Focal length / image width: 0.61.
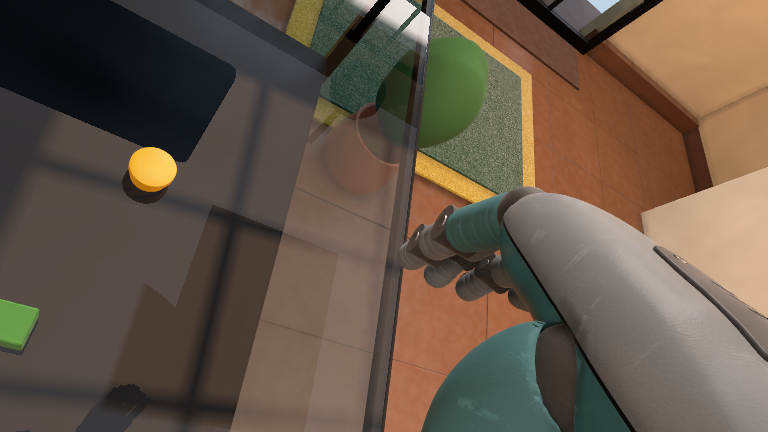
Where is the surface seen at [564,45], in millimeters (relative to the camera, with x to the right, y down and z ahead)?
(1185, -1119, 3136)

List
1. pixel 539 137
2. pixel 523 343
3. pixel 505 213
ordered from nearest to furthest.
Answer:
pixel 523 343, pixel 505 213, pixel 539 137

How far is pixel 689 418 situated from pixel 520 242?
0.056 meters

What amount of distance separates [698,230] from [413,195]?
5.782 ft

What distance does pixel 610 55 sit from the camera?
3.310m

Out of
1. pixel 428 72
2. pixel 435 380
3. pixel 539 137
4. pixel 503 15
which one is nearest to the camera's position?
pixel 428 72

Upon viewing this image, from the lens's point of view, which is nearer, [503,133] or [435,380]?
[435,380]

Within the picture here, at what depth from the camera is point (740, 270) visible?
7.735ft

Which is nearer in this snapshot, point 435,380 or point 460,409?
point 460,409

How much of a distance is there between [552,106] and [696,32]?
50.74 inches

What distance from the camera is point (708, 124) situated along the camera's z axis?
146.46 inches

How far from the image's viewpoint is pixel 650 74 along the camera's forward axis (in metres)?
3.503

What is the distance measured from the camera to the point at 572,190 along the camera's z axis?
8.461 ft

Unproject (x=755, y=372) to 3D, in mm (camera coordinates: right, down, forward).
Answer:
(55, 23, 70)

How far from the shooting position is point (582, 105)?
301.2 centimetres

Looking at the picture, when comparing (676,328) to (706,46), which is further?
(706,46)

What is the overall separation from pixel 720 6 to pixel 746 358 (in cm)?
380.3

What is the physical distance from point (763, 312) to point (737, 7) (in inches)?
77.14

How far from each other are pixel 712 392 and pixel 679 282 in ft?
0.088

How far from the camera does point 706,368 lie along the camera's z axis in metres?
0.071

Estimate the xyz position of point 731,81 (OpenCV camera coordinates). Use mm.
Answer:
(2519, -975, 3464)

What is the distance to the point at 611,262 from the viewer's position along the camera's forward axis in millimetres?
96

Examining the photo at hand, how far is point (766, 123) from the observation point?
3362mm
